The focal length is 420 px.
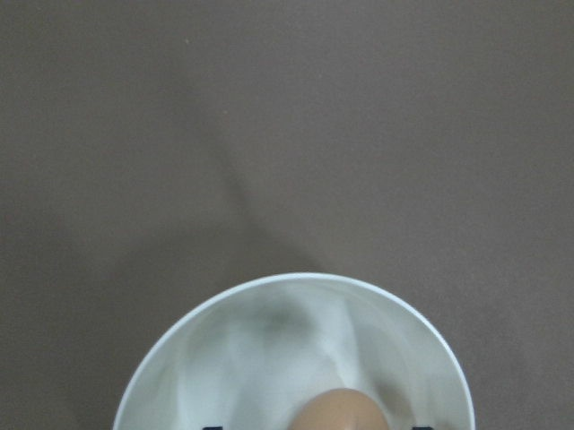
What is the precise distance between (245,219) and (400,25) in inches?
4.08

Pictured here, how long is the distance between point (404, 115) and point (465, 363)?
0.113 m

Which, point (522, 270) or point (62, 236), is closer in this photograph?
point (62, 236)

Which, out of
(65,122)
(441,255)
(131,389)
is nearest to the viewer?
(131,389)

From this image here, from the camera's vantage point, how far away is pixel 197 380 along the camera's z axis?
16.1 cm

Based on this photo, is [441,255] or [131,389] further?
[441,255]

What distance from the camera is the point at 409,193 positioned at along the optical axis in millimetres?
179

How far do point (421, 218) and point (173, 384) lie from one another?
121mm

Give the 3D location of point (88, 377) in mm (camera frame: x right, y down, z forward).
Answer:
(-80, 65, 167)

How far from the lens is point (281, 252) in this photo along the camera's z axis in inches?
6.84

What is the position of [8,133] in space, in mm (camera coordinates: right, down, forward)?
(-106, -32, 157)

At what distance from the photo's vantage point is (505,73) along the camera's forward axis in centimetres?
18.2

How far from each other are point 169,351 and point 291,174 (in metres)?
0.083

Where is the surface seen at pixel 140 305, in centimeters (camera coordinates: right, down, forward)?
(-5.9, 3.6, 16.8)

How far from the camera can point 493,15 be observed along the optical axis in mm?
180

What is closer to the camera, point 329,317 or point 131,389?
point 131,389

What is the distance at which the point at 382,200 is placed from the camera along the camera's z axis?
0.583 feet

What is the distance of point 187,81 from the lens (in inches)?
6.50

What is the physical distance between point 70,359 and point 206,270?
64 mm

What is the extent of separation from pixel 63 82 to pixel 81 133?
0.020m

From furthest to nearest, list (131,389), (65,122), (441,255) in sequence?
(441,255)
(65,122)
(131,389)

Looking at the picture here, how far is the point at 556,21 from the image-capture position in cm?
18.3

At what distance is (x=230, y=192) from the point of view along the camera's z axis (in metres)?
0.170
